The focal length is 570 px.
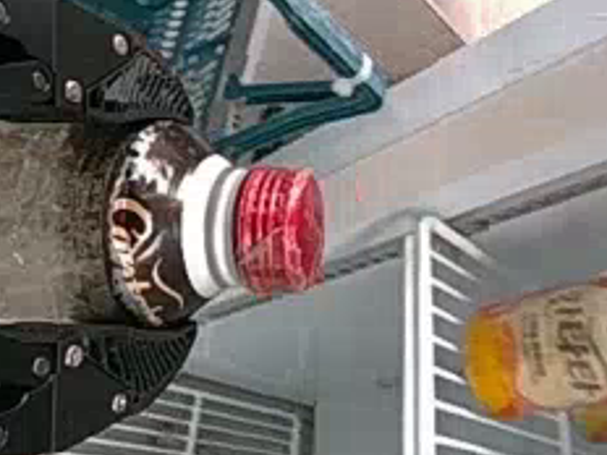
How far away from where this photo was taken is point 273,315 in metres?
0.508

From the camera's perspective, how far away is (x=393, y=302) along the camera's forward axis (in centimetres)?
45.5

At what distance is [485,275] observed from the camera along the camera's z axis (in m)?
0.358

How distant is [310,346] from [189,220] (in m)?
0.449

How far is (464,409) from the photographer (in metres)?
0.297

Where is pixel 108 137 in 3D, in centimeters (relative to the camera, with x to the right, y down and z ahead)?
(-4.9, -2.3, 15.2)

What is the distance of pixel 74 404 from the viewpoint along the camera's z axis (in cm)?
12.8

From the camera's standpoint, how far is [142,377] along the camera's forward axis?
0.147 m

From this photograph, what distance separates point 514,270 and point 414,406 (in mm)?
157

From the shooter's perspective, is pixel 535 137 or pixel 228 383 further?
pixel 228 383

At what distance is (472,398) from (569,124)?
15.8 cm

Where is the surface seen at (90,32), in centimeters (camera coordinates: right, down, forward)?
(-5.0, -4.6, 14.0)

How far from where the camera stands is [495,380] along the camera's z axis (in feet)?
0.938

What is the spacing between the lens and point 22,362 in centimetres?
11.5

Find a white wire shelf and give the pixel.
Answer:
[422,367]

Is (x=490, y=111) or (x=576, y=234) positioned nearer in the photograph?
(x=490, y=111)

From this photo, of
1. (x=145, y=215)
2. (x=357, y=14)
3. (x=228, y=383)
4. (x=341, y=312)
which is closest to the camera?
(x=145, y=215)

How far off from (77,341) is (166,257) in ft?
0.095
